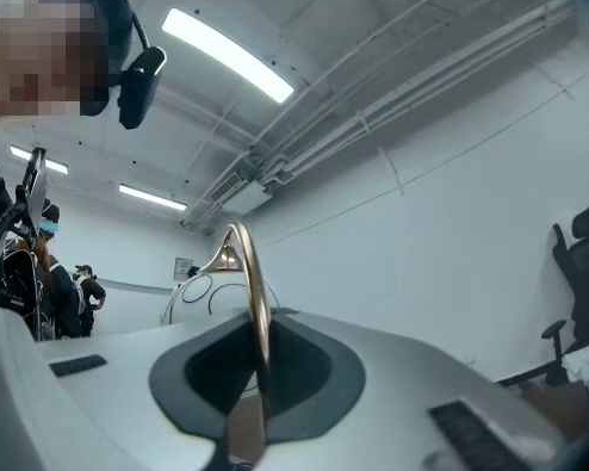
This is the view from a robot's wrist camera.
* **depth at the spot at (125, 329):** 2.42 m.
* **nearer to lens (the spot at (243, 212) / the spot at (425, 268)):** The spot at (425, 268).
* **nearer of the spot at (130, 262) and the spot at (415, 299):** The spot at (415, 299).
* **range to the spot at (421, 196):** 1.64 m.
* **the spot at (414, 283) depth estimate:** 1.58 m.
